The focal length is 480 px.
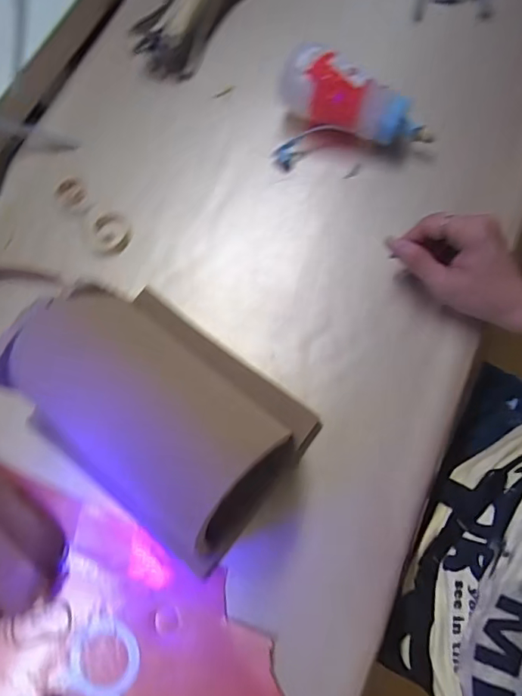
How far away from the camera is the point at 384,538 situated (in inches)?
15.40

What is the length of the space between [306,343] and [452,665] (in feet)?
0.881

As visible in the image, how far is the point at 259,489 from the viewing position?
403 millimetres

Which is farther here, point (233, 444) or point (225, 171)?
point (225, 171)

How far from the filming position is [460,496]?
0.404 m

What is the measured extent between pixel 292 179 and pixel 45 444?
34.8 cm

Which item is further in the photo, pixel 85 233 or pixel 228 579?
pixel 85 233

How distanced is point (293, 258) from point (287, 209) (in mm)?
54

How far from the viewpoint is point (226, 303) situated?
0.460m

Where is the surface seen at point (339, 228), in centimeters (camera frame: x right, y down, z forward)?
(7.7, -11.7, 47.6)

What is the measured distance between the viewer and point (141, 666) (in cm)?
37.1

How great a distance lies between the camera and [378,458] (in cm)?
40.4

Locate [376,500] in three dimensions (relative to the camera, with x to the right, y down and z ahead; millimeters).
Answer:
(95, 125, 398)

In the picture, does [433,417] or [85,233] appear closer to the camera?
[433,417]

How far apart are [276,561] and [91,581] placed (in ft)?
0.500

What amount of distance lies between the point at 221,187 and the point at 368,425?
0.931 ft

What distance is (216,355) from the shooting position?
430 millimetres

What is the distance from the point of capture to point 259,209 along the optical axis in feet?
1.594

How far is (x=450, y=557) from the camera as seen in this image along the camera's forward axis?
0.363m

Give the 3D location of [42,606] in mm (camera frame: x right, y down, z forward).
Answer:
(-176, 208, 390)

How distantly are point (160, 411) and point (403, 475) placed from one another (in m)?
0.207
